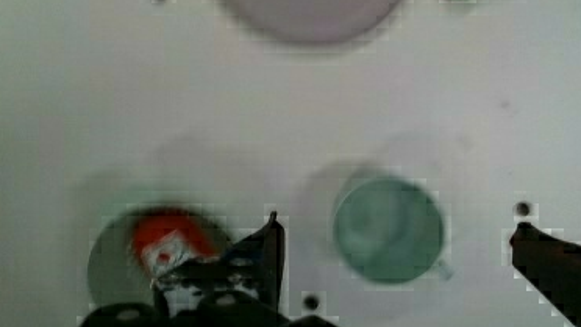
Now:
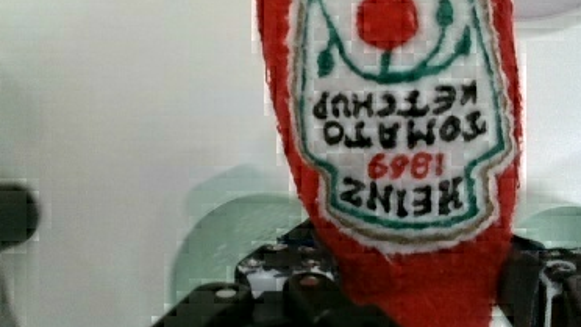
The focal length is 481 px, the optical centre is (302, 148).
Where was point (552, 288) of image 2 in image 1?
on the gripper
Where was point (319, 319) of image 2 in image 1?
on the gripper
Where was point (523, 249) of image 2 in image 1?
on the gripper
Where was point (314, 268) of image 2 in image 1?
on the gripper
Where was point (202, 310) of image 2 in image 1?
on the gripper
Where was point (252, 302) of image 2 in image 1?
on the gripper
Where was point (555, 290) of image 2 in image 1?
on the gripper
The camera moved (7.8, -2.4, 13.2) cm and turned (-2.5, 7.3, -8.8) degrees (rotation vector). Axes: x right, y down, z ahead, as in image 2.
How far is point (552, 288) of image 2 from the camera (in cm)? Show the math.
In image 1: it moves with the camera, so can't triangulate
Estimated depth ≈ 11.6 cm
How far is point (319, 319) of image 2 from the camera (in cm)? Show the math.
In image 1: it moves with the camera, so can't triangulate
Estimated depth ≈ 8.9 cm
